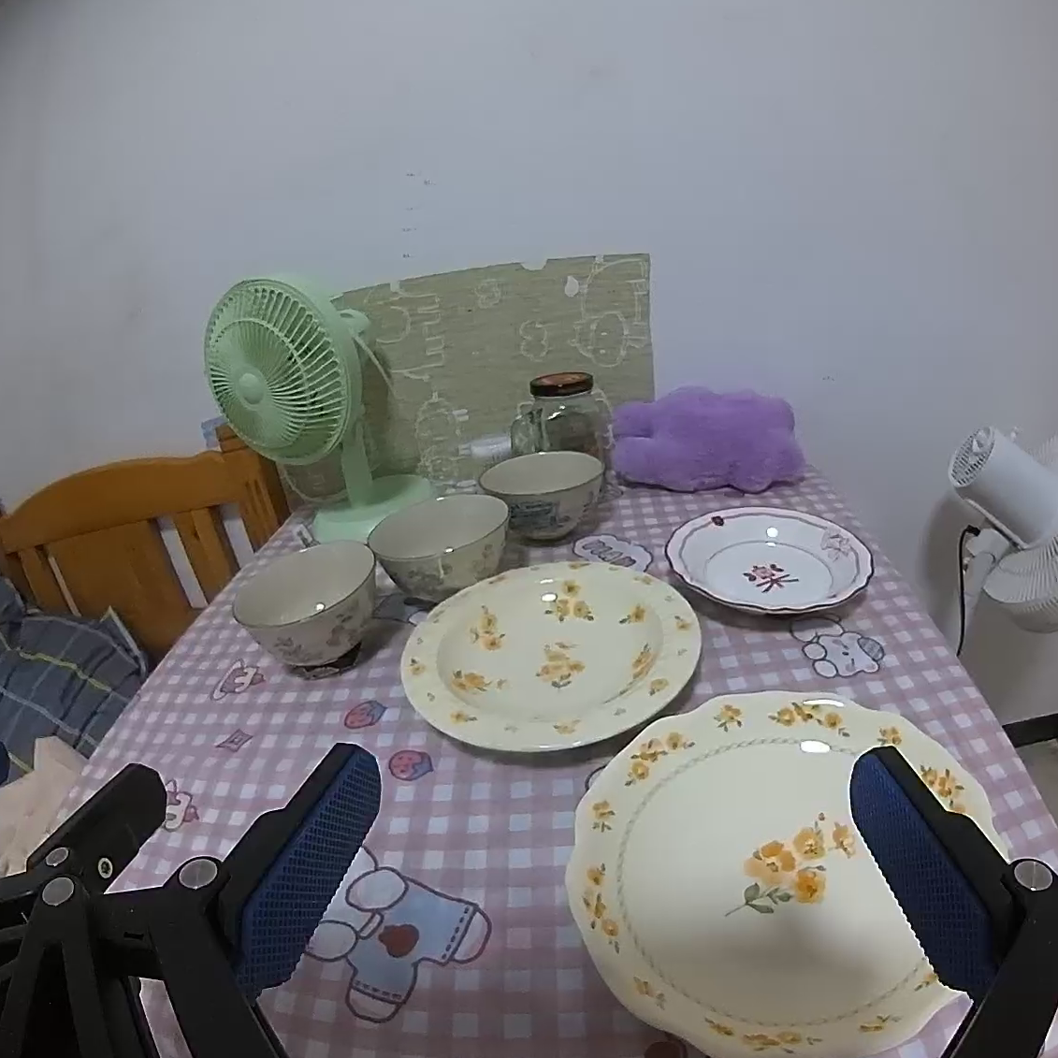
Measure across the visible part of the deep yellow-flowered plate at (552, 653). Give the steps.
True span ≈ 20.3 cm
Opposite edges: (401, 683), (701, 633)
Span in the image = √((701 − 401)² + (683 − 633)²) = 304 px
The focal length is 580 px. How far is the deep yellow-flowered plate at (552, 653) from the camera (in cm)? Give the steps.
Distance from the camera = focal length × true span ÷ span in the image = 580 × 20.3 ÷ 304 = 38.7 cm
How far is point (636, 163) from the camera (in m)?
0.555
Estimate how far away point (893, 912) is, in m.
0.223
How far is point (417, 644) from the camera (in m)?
0.395
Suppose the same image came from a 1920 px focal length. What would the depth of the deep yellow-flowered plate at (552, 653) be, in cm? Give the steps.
Distance from the camera = focal length × true span ÷ span in the image = 1920 × 20.3 ÷ 304 = 128.2 cm
